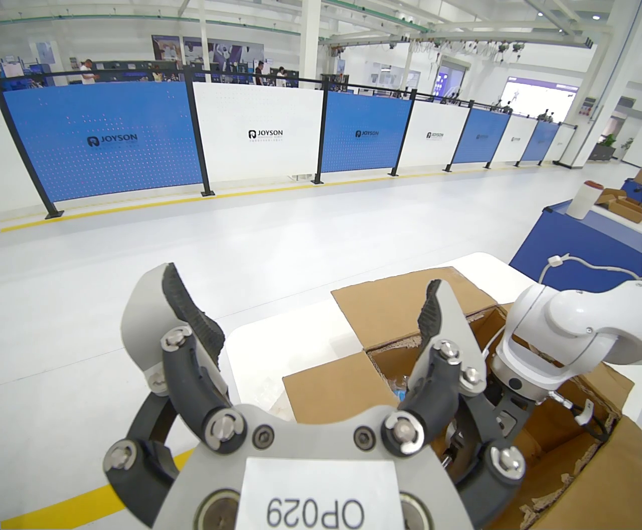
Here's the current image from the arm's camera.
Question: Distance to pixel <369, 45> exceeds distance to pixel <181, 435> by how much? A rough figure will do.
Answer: about 4.8 m

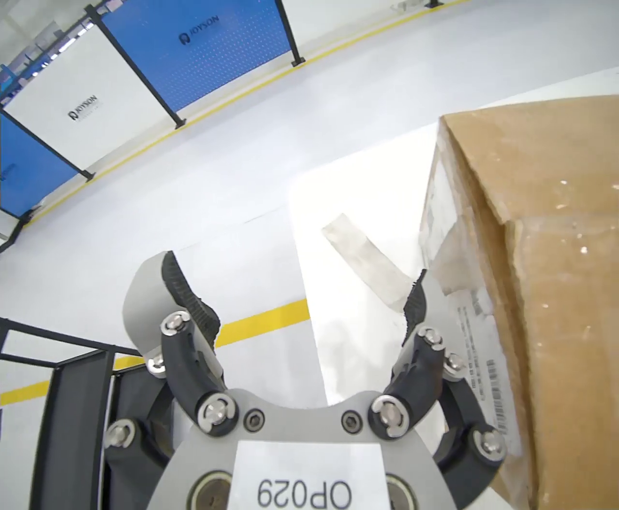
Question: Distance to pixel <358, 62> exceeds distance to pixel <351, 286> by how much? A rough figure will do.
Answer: about 1.5 m

